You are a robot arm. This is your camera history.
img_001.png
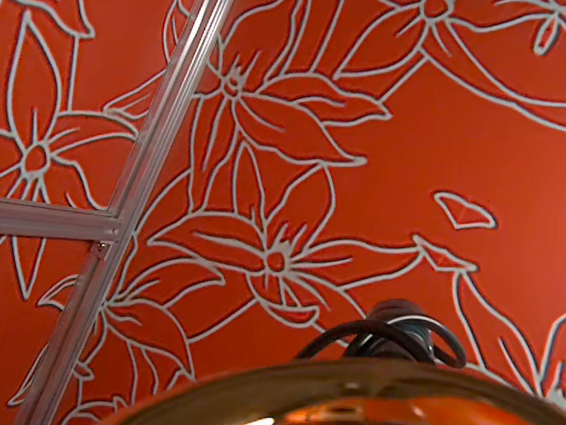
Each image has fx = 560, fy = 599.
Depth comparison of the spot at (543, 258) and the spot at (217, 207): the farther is the spot at (217, 207).
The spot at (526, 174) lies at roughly 697 millimetres from the camera.
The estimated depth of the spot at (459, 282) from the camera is 712 millimetres.
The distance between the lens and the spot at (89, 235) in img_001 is 798 millimetres.
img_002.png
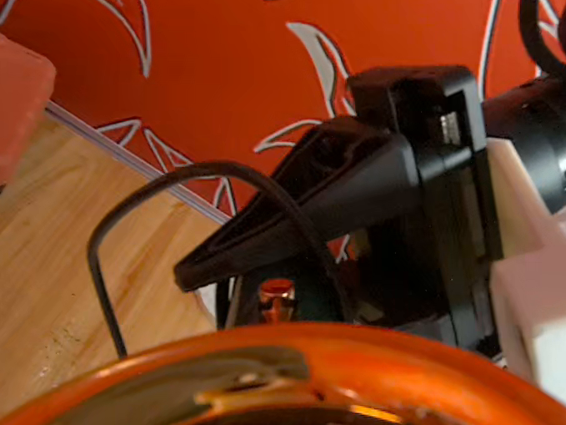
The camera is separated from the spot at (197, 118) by 768 millimetres.
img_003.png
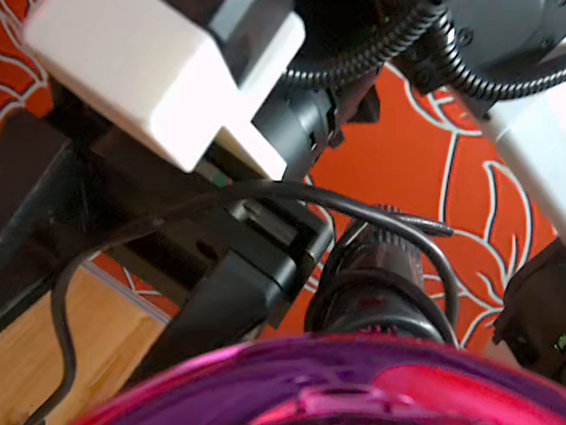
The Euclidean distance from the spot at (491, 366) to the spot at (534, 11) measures 211 millimetres.
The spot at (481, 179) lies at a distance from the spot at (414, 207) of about 90 millimetres.
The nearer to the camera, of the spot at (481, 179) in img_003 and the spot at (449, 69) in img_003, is the spot at (449, 69) in img_003.
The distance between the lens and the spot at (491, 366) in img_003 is 75 millimetres.
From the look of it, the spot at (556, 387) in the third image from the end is 665 millimetres from the camera.
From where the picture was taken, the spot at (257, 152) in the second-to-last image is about 776 millimetres away.
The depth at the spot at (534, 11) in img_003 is 241 millimetres.
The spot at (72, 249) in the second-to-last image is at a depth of 592 millimetres.
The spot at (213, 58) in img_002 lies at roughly 722 millimetres from the camera.
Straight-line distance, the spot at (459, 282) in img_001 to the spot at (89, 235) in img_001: 505 millimetres.
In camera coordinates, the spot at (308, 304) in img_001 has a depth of 774 millimetres.
